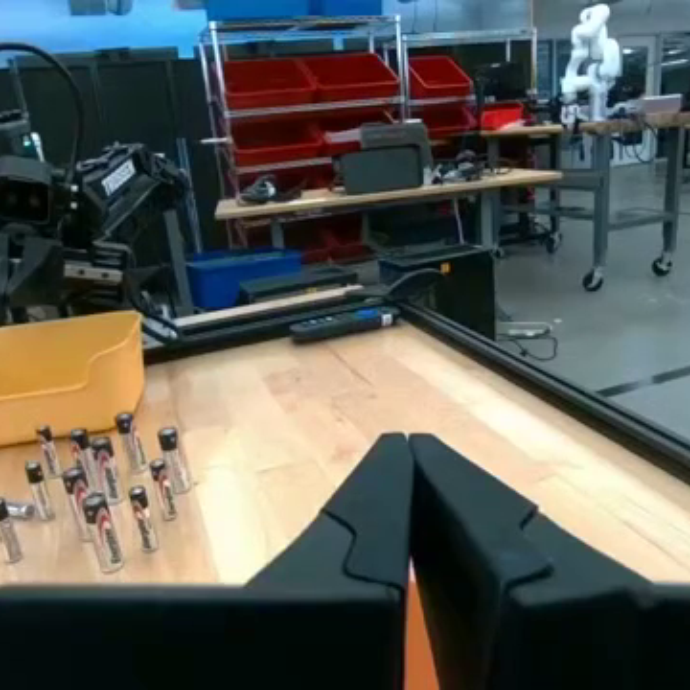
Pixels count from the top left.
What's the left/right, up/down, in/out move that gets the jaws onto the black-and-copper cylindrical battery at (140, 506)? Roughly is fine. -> Left: 14 centimetres, down: 17 centimetres, forward: 23 centimetres
